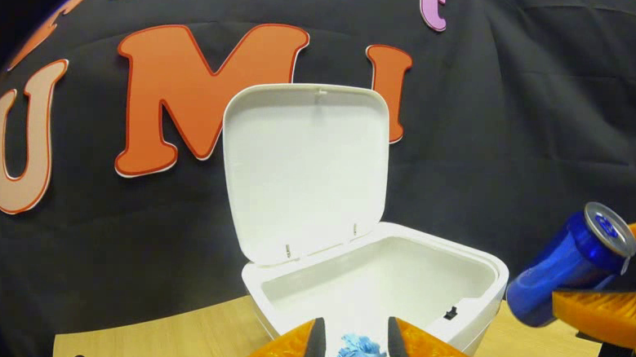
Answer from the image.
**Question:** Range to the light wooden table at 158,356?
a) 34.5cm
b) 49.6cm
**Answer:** a

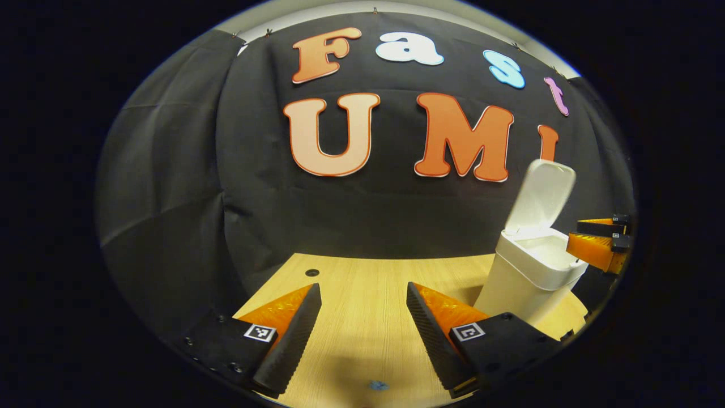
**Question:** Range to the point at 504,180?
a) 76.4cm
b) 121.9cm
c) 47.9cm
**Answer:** c

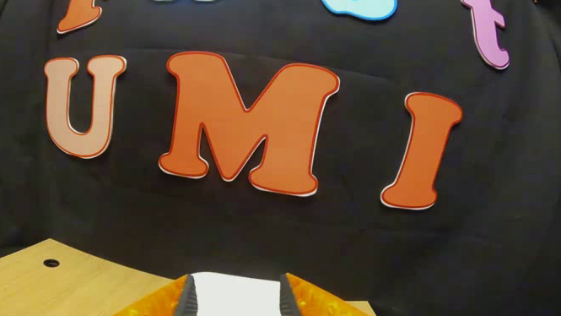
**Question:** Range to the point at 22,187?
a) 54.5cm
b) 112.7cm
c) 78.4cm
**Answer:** a

